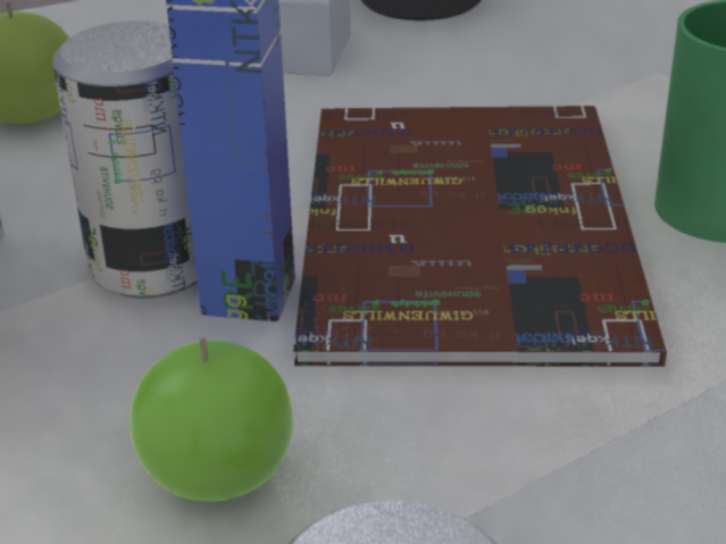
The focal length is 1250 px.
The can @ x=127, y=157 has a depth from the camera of 569 millimetres.
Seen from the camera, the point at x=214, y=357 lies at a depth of 480 millimetres.
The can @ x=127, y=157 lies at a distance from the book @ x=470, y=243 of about 180 millimetres.
